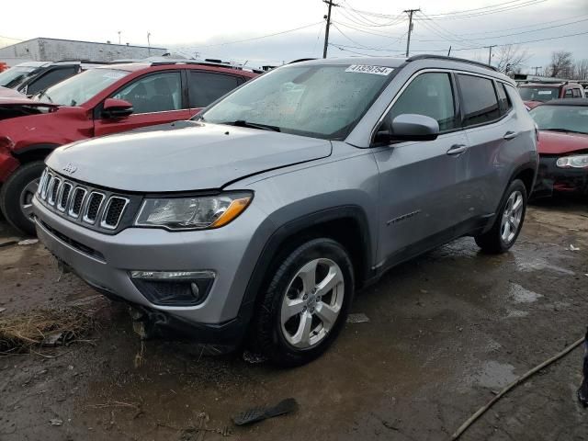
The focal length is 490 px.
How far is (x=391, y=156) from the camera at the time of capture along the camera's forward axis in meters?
3.14

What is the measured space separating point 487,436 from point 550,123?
7665 millimetres

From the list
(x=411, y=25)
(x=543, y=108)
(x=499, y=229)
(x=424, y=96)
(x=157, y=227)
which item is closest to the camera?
(x=157, y=227)

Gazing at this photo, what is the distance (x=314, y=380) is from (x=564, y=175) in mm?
6008

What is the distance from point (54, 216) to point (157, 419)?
4.02ft

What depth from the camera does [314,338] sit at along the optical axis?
293 cm

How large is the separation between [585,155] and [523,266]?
3.40 m

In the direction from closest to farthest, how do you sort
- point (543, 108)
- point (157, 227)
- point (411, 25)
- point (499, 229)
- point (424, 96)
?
point (157, 227), point (424, 96), point (499, 229), point (543, 108), point (411, 25)

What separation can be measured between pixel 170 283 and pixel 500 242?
3710mm

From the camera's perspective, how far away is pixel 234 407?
2.57 metres

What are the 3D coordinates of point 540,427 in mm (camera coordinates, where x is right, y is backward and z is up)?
(1265, -2518, -1062)

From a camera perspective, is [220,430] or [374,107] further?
[374,107]

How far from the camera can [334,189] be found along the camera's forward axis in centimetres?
273

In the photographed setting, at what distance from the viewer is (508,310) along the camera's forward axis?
387 cm

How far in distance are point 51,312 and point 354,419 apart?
224 centimetres

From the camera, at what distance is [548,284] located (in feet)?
14.6

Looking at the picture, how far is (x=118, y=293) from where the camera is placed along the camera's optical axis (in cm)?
239

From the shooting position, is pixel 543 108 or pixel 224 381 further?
pixel 543 108

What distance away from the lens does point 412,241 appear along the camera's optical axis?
3469 mm

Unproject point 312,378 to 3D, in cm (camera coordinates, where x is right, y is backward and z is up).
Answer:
(11, -284, -91)

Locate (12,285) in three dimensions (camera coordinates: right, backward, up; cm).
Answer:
(-227, -395, -52)

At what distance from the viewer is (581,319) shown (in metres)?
3.76

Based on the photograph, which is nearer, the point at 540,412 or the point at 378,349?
the point at 540,412
